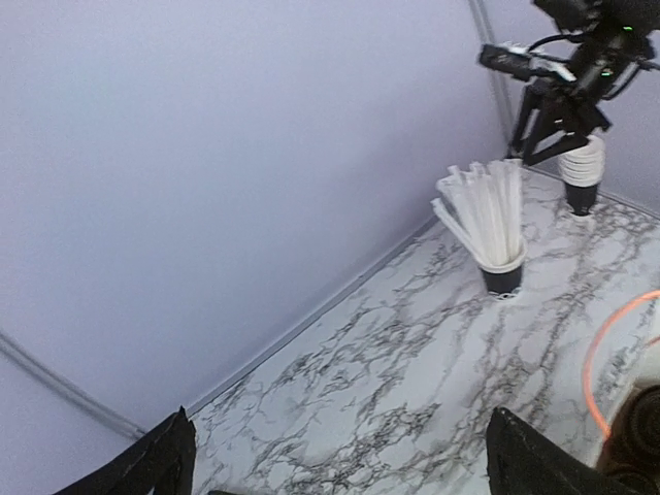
<question>Please tell me the depth of the point at (x=603, y=418) as seen from the camera. (in inches)</question>
<answer>13.5 inches, roughly.</answer>
<question>The point at (x=377, y=37) and the point at (x=67, y=207): which one is nearer to the camera?</question>
<answer>The point at (x=67, y=207) is closer to the camera.</answer>
<question>Camera-to-point at (x=607, y=273) range? (in inches)</question>
<answer>Maybe 19.0 inches.</answer>
<question>how far away is the point at (x=142, y=269) from the camera in this shot
(in inches)</question>
<answer>It's roughly 21.7 inches from the lens.</answer>
